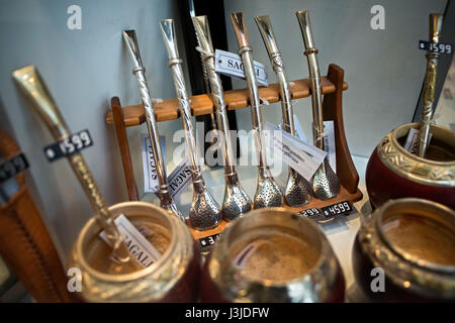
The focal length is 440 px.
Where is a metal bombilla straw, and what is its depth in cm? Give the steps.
Location: (202, 195)
Endpoints: (166, 19), (206, 229)
Apparent size = sqrt((206 - 166)^2 + (229 - 19)^2) = 214 px
True size ≈ 17.5 cm
Depth = focal length * true size / apparent size = 440 * 17.5 / 214 = 36.0 cm
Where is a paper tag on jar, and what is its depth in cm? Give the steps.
Location: (134, 241)
Endpoints: (114, 221), (155, 261)
Apparent size = sqrt((155 - 114)^2 + (261 - 221)^2) = 57 px
True size ≈ 3.6 cm
Depth = focal length * true size / apparent size = 440 * 3.6 / 57 = 27.8 cm
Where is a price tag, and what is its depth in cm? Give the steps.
Location: (237, 67)
Endpoints: (215, 58), (266, 77)
Apparent size = sqrt((266 - 215)^2 + (77 - 58)^2) = 54 px
True size ≈ 4.3 cm
Depth = focal length * true size / apparent size = 440 * 4.3 / 54 = 35.0 cm
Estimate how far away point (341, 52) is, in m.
0.42
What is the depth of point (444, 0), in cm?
37.6
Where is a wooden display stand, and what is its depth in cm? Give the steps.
Location: (242, 102)
Endpoints: (106, 122), (343, 132)
Apparent size = sqrt((343 - 106)^2 + (132 - 122)^2) = 237 px
True size ≈ 19.6 cm
Depth = focal length * true size / apparent size = 440 * 19.6 / 237 = 36.4 cm
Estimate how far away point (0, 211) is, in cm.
23.8
